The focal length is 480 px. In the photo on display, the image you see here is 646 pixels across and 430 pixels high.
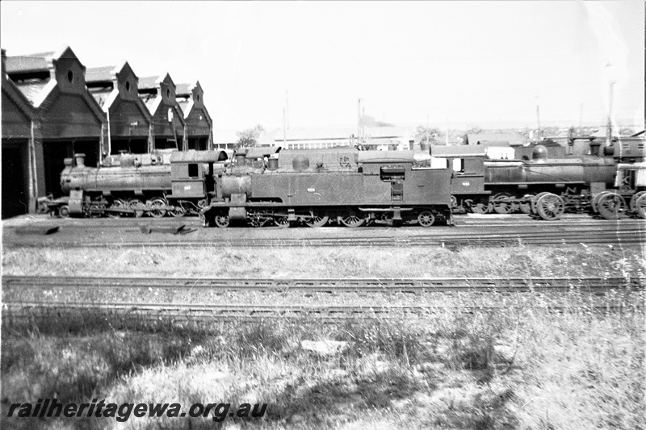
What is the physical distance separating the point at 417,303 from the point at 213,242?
727 cm

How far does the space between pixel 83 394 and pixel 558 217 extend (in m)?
17.4

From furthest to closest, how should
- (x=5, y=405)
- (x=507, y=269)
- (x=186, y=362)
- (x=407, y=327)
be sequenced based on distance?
(x=507, y=269) > (x=407, y=327) > (x=186, y=362) > (x=5, y=405)

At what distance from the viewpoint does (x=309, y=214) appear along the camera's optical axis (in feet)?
54.5

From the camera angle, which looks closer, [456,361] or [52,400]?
[52,400]

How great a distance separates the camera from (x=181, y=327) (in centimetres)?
705

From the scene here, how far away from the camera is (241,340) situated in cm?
625

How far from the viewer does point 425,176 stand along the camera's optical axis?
1599cm

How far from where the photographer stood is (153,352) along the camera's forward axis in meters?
5.77

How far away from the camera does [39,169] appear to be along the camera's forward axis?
66.6 ft

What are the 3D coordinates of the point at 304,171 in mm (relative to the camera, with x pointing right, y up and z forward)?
(-621, 1489, 16406)

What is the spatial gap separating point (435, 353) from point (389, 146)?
23696 millimetres

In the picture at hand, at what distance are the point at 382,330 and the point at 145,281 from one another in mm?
5632

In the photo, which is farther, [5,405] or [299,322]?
[299,322]

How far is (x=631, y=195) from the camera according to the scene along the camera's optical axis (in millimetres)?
17188

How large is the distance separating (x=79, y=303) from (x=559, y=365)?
23.3ft

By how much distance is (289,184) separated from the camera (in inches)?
642

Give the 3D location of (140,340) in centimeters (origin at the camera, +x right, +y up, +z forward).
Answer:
(-239, -163, 627)

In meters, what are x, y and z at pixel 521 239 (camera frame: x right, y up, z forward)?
(5.53, -0.68, 13.40)

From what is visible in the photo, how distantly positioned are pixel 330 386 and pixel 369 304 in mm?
3363

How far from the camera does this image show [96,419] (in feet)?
13.9

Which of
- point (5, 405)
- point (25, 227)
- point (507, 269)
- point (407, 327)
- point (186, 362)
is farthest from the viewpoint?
point (25, 227)
